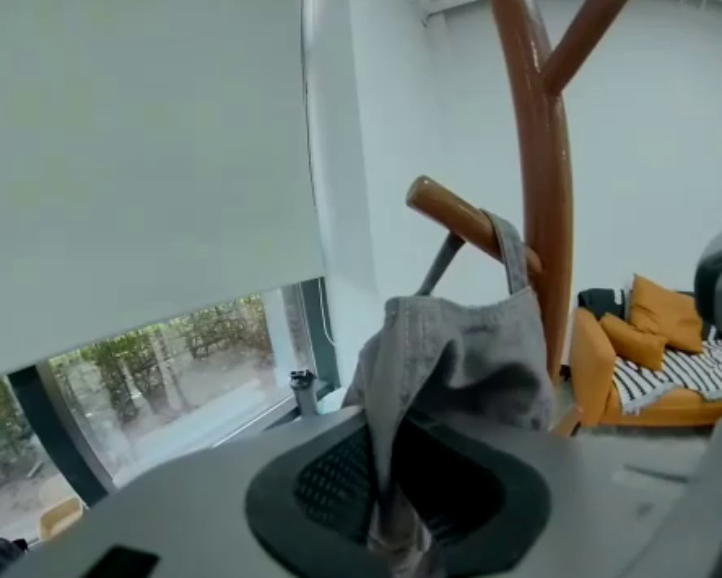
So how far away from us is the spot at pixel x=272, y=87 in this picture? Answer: About 67.1 centimeters.
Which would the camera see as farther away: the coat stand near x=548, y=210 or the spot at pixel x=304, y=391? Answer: The spot at pixel x=304, y=391.
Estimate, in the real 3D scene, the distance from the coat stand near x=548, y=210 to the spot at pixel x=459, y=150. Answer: About 185.2 centimeters.
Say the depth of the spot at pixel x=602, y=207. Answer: About 122.0 centimeters.
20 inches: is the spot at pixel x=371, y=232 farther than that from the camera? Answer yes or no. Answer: Yes.
